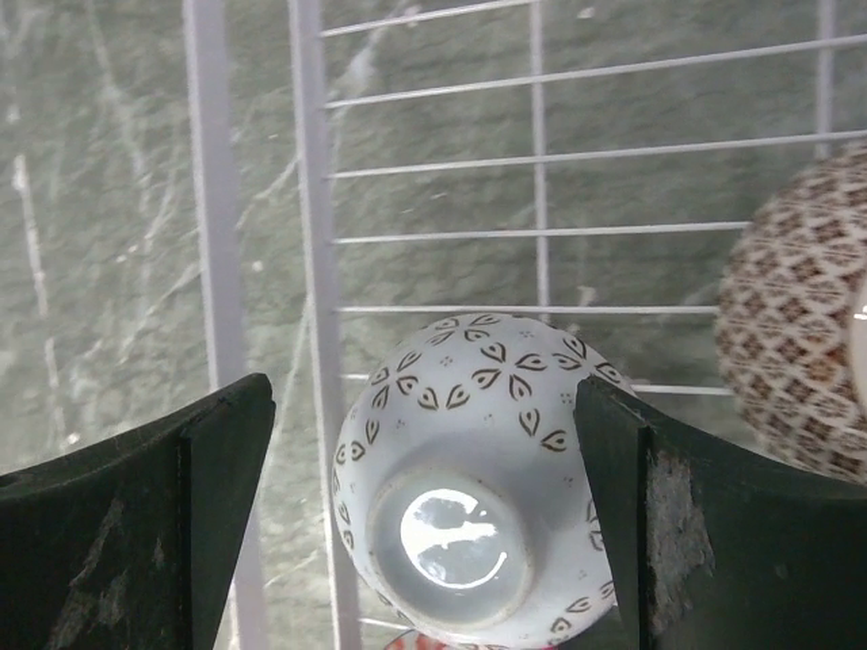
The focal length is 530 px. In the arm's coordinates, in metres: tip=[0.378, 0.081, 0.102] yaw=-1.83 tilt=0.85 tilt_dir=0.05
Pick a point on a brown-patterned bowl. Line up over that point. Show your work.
Brown-patterned bowl: at (795, 271)
Going straight down, the gripper lands at: (432, 381)
Gap right in the picture ~ 0.091 m
Gap up in the picture ~ 0.030 m
Picture right, in the arm's axes = (cos(yaw), sin(yaw)) = (cos(-1.83), sin(-1.83)) = (-0.256, -0.967)
Picture up, in the arm's axes = (-sin(yaw), cos(yaw)) = (0.967, -0.256)
Move = gap right * picture right + gap up * picture up = 0.091 * (-0.256, -0.967) + 0.030 * (0.967, -0.256) = (0.006, -0.096) m
New position = tip + move = (0.378, 0.081) + (0.006, -0.096) = (0.384, -0.015) m
Length of the move = sqrt(0.006**2 + (-0.096)**2) = 0.096 m
Lined up before the move (within 0.02 m)? 0.096 >= 0.02, so no
